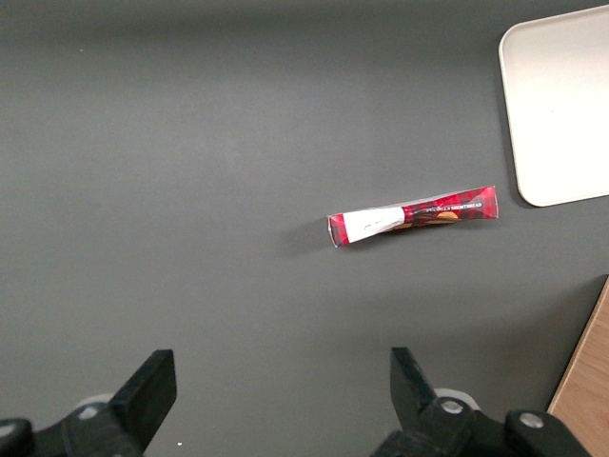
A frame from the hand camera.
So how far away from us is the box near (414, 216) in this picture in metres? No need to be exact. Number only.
0.47
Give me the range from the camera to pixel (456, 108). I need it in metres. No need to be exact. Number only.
0.55
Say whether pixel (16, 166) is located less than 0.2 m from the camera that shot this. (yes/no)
no
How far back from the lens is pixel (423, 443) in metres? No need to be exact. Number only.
0.08
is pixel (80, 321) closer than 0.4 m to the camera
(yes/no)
no
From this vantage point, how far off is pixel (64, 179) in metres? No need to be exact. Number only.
0.56
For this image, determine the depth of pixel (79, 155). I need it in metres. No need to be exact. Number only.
0.56
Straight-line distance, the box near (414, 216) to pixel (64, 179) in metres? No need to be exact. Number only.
0.52
